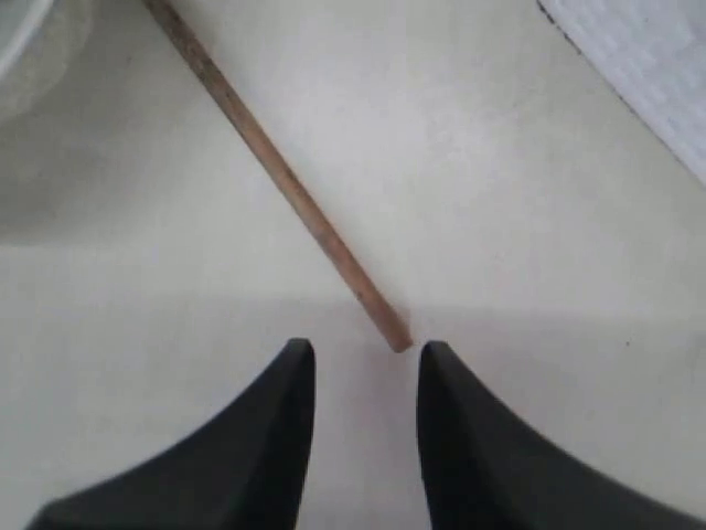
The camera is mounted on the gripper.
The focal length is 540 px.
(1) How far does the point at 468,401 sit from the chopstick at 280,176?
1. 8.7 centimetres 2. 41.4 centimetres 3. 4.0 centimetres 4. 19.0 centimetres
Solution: 1.
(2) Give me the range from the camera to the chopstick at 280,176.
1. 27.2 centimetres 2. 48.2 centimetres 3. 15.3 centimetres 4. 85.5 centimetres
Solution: 3.
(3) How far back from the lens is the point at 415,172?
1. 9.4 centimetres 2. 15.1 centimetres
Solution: 2.
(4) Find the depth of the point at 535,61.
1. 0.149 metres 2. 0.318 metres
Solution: 1.
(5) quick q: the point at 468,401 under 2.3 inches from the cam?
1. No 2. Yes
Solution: 1.
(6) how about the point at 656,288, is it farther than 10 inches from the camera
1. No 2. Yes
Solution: 1.
